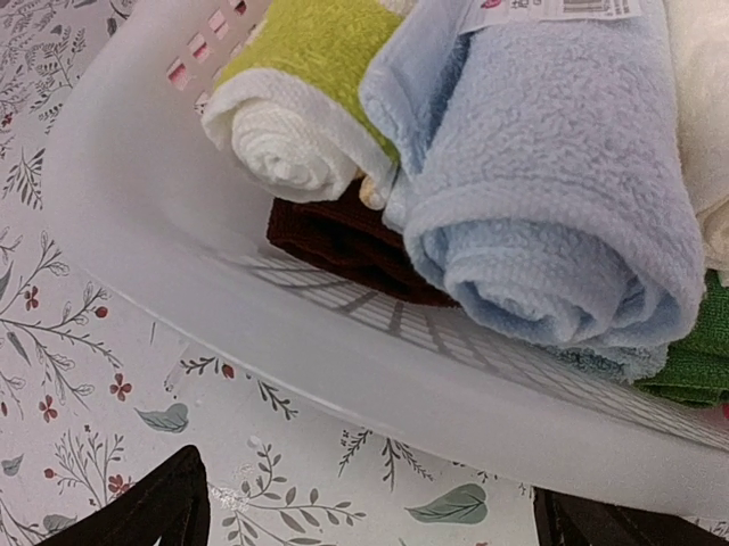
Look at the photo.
What's the straight distance from the surface at (624, 316) over to the surface at (297, 35), in inches?
Answer: Somewhere around 3.5 inches.
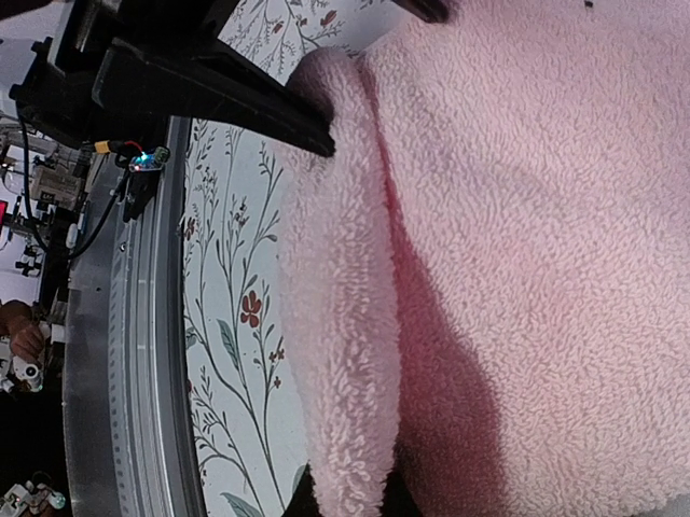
What's the straight distance from the surface at (341, 408) over to the surface at (488, 390), in inches?
Answer: Somewhere around 1.2 inches.
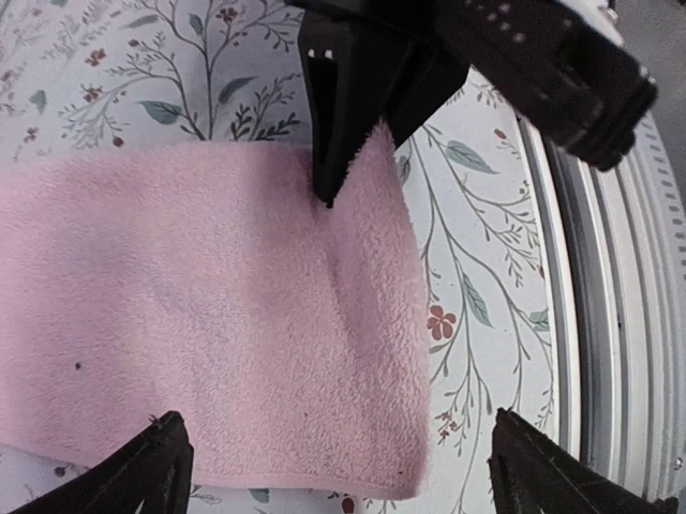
What's the straight distance from the surface at (236, 494) over to the surface at (387, 53), in inches?
Answer: Somewhere around 7.4 inches.
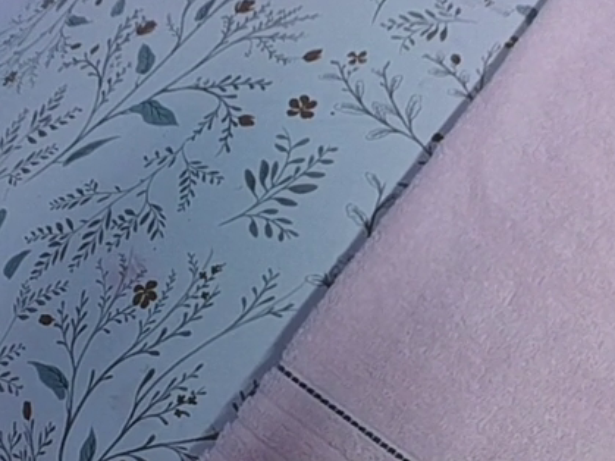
What's the straight distance from the surface at (260, 265) over to the surface at (419, 218), in inches?
Answer: Somewhere around 3.0 inches.
